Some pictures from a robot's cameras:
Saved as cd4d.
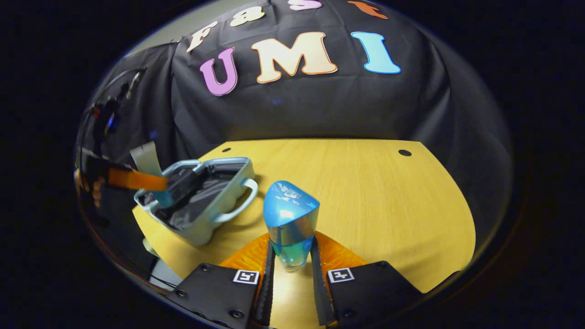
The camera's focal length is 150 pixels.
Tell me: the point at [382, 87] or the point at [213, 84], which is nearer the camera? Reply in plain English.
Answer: The closer one is the point at [382, 87].
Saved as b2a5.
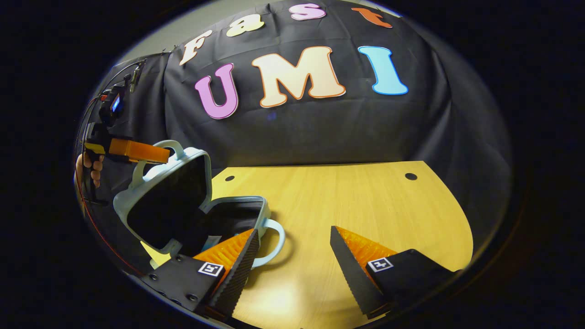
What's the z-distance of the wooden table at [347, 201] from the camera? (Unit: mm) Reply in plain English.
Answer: Roughly 450 mm.
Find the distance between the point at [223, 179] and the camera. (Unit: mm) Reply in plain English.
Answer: Roughly 738 mm.
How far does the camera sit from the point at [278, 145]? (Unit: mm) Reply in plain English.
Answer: The depth is 685 mm.
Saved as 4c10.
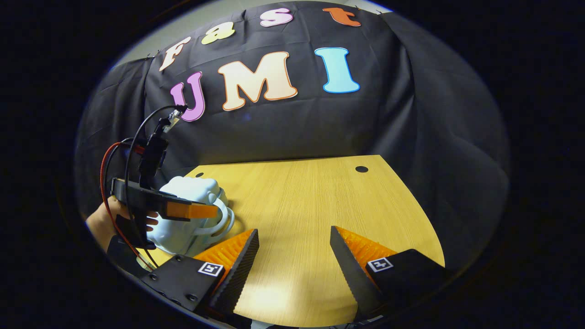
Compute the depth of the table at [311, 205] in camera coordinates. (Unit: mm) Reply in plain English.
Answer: It's 450 mm away.
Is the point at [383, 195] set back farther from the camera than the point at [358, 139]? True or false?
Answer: False
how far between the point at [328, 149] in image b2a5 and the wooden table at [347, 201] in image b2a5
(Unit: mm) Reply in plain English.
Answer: Somewhere around 295 mm.
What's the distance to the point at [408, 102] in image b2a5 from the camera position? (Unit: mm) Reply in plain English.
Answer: About 445 mm from the camera.
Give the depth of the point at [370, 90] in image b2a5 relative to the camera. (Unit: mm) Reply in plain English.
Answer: Around 475 mm.
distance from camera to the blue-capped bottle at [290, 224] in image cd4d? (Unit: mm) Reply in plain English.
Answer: About 81 mm.
